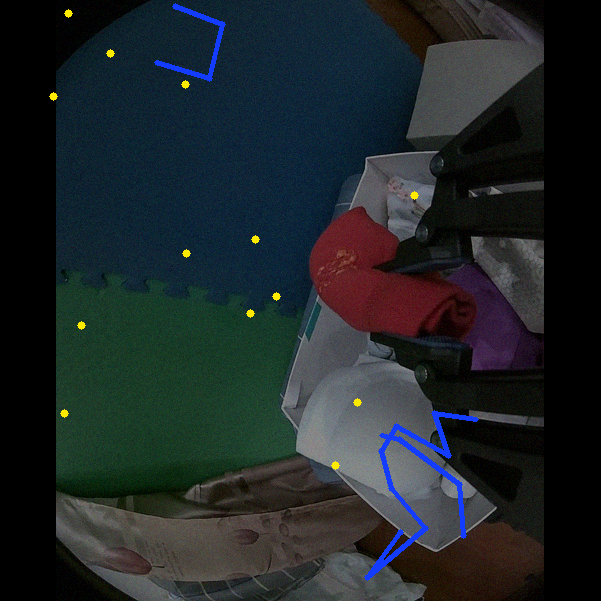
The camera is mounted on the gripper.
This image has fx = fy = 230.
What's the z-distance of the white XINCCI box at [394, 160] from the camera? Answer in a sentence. It's roughly 7.5 inches from the lens.
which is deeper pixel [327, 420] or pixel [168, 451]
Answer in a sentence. That would be pixel [168, 451].
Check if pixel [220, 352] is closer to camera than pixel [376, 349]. No.
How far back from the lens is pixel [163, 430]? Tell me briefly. About 15.5 inches from the camera.
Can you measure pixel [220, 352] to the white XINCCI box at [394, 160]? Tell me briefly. Estimated: 17.1 inches.
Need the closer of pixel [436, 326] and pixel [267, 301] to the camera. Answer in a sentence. Pixel [436, 326] is nearer the lens.
